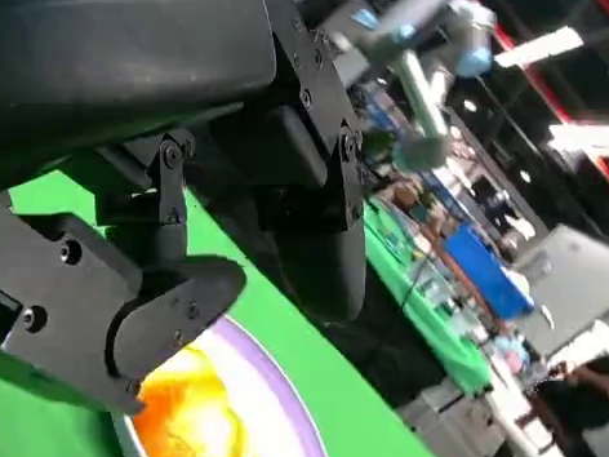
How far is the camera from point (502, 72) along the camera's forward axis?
6.173m

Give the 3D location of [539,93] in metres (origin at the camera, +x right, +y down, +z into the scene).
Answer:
(2.824, -1.628, 6.175)

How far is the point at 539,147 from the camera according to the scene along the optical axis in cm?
631.8

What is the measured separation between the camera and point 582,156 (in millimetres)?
6257

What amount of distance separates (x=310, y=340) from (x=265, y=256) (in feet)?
1.516

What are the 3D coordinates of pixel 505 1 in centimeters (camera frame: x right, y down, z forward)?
(228.7, -259.8, 584.1)

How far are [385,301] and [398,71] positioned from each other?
0.832m

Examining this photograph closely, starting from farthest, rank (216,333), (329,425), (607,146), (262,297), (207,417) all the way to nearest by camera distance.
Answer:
(607,146) → (262,297) → (329,425) → (216,333) → (207,417)

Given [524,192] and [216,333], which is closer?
[216,333]

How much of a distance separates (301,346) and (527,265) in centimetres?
126.1

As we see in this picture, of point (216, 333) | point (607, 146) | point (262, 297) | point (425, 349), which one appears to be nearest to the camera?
point (216, 333)

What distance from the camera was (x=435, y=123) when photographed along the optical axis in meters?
1.641

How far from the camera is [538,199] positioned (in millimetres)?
6425

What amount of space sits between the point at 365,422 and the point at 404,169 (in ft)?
4.305

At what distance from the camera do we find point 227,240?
62.8cm

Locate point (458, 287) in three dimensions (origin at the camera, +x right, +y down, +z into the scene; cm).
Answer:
(35.2, 13.5, 117.9)

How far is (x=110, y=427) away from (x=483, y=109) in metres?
6.647

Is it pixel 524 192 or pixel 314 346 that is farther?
pixel 524 192

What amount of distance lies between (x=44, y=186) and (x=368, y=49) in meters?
1.385

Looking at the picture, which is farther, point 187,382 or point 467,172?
point 467,172

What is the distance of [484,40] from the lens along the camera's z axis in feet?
5.849

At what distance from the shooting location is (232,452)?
280mm

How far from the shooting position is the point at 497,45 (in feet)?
20.159
